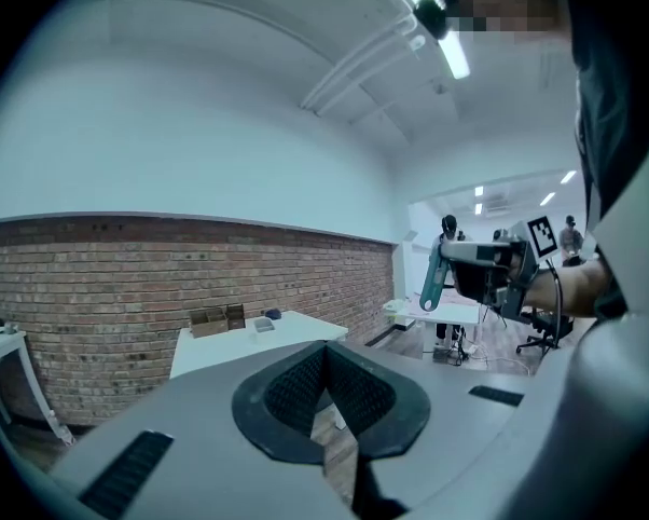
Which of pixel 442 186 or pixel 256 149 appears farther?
pixel 442 186

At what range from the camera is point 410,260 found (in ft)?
8.237

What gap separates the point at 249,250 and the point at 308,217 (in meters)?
0.535

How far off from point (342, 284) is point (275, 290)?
745mm

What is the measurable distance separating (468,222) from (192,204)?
273.66 inches

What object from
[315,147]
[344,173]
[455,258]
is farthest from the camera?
[344,173]

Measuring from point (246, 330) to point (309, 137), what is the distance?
1.711 m

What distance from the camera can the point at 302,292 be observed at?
1354mm

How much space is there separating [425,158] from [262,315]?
308.0cm

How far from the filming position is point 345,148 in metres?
1.731

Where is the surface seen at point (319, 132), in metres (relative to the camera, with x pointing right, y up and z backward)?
(-0.043, 1.345, -1.462)

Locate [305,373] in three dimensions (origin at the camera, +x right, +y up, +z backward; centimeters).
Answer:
(-1.1, -6.6, -8.2)

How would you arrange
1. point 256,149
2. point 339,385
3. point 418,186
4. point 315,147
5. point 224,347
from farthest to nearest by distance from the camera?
point 418,186 → point 315,147 → point 256,149 → point 224,347 → point 339,385

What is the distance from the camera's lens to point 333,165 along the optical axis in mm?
1562

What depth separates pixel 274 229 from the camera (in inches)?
48.34

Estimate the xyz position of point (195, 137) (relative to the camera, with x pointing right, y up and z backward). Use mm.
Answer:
(-807, 786, -719)

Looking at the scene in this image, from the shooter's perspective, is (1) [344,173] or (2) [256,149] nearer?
(2) [256,149]

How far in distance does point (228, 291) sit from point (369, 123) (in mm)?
2697

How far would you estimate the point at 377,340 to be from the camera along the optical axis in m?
2.083

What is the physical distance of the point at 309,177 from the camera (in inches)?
52.55

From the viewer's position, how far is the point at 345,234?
5.240 feet

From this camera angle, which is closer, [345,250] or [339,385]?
[339,385]

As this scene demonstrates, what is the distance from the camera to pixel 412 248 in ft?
8.988
